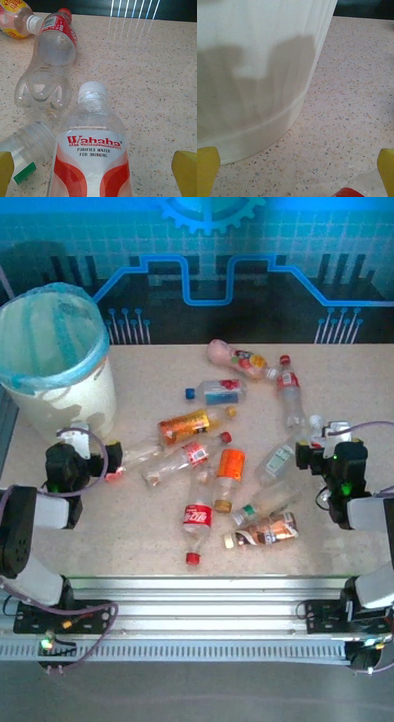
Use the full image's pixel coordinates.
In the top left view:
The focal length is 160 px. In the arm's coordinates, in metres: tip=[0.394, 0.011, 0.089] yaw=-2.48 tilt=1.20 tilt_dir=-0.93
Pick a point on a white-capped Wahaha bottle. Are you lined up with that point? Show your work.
White-capped Wahaha bottle: pixel (91, 160)
Spot straight below the gripper: (90, 168)
Gap right in the picture ≈ 0.001 m
Gap up in the picture ≈ 0.006 m
Picture right, in the arm's axes = (cos(yaw), sin(yaw)) = (cos(-2.48), sin(-2.48)) = (-0.789, -0.614)
Picture up, in the arm's axes = (-sin(yaw), cos(yaw)) = (0.614, -0.789)
Move = gap right * picture right + gap up * picture up = 0.001 * (-0.789, -0.614) + 0.006 * (0.614, -0.789) = (0.003, -0.005) m
Target = tip + move = (0.394, 0.011) + (0.003, -0.005) = (0.397, 0.006) m
Length of the move = sqrt(0.003^2 + (-0.005)^2) = 0.006 m
Lined up (within 0.02 m)? 0.006 < 0.02, so yes
